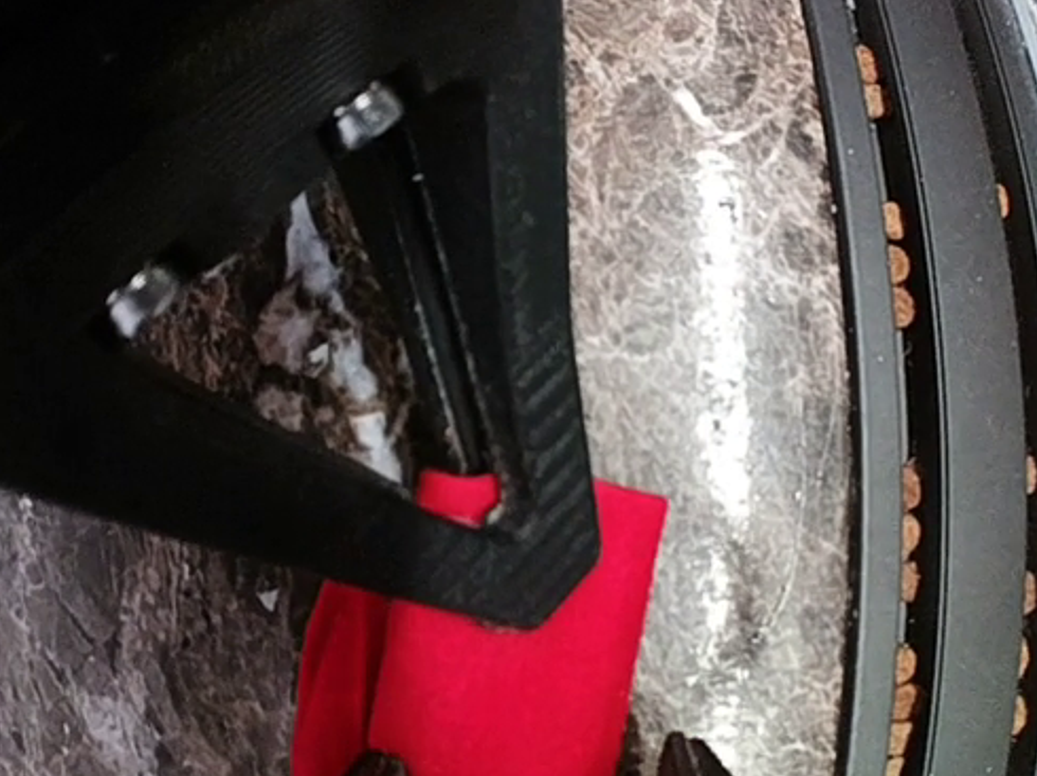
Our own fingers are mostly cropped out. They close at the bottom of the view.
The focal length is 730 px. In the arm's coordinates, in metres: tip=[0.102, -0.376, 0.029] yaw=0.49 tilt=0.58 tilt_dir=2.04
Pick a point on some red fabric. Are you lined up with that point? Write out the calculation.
Red fabric: at (504, 722)
Spot straight below the gripper: (533, 770)
Error right in the picture ≈ -0.003 m
Error up in the picture ≈ 0.009 m
Picture right, in the arm's axes = (cos(yaw), sin(yaw)) = (cos(0.49), sin(0.49)) = (0.882, 0.471)
Picture up, in the arm's axes = (-sin(yaw), cos(yaw)) = (-0.471, 0.882)
Move = error right × picture right + error up × picture up = -0.003 × (0.882, 0.471) + 0.009 × (-0.471, 0.882) = (-0.007, 0.007) m
New position = tip + move = (0.102, -0.376) + (-0.007, 0.007) = (0.095, -0.369) m
Length of the move = √((-0.007)² + 0.007²) = 0.010 m
Lined up (within 0.02 m)? 0.010 < 0.02, so yes
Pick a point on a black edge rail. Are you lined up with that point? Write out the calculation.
Black edge rail: at (853, 151)
Spot straight below the gripper: (533, 770)
Error right in the picture ≈ 0.064 m
Error up in the picture ≈ 0.101 m
Picture right, in the arm's axes = (cos(yaw), sin(yaw)) = (cos(0.49), sin(0.49)) = (0.882, 0.471)
Picture up, in the arm's axes = (-sin(yaw), cos(yaw)) = (-0.471, 0.882)
Move = error right × picture right + error up × picture up = 0.064 × (0.882, 0.471) + 0.101 × (-0.471, 0.882) = (0.009, 0.119) m
New position = tip + move = (0.102, -0.376) + (0.009, 0.119) = (0.111, -0.257) m
Length of the move = √(0.009² + 0.119²) = 0.119 m
Lined up (within 0.02 m)? 0.119 ≥ 0.02, so no
